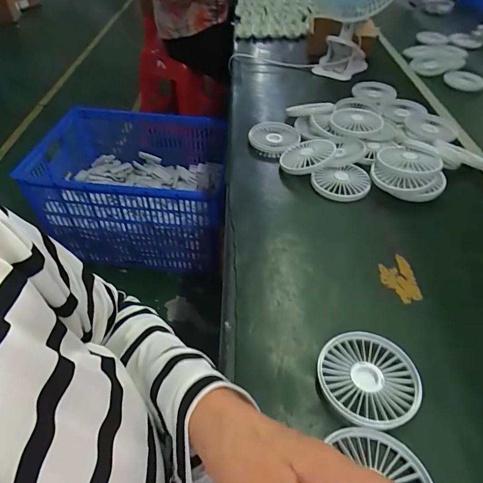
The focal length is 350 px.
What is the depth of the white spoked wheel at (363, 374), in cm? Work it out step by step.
Edge pixels: (317, 378), (421, 379)
Real span ≈ 9.6 cm
Span in the image = √((421 - 317)² + (379 - 378)²) = 104 px
Depth = focal length · real span / span in the image = 350 · 9.6 / 104 = 32.3 cm
